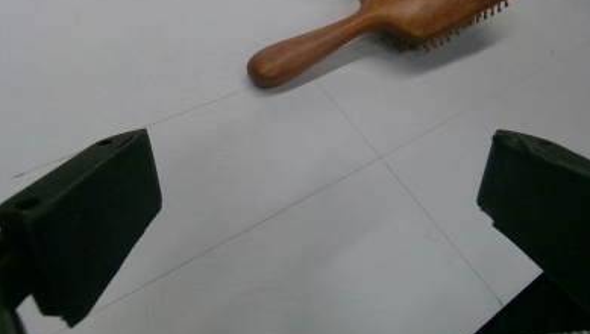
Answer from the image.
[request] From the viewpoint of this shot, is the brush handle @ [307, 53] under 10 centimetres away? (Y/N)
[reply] N.
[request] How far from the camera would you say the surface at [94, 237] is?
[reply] 6.8 centimetres.
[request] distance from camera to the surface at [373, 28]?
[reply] 24.9 centimetres.
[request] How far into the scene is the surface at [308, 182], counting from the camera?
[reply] 20.3 centimetres.
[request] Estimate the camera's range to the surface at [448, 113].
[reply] 24.5 centimetres.
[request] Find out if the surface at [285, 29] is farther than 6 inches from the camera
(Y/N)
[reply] Y.
